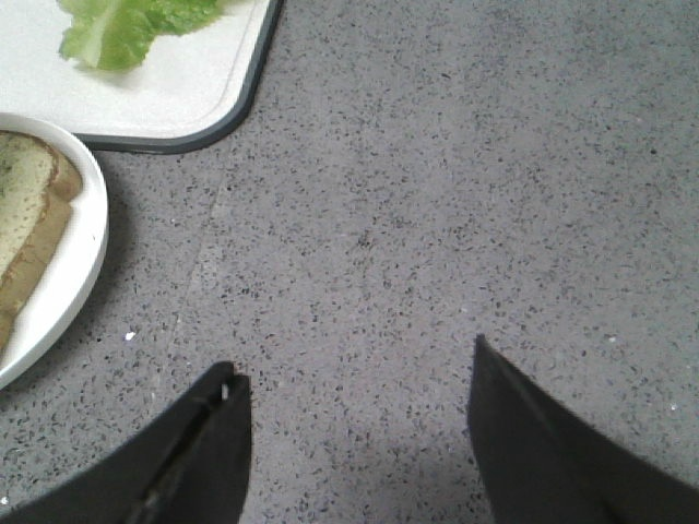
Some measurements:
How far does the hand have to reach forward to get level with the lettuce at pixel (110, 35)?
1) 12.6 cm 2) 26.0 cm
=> 2
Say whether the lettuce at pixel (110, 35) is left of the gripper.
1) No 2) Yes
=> 2
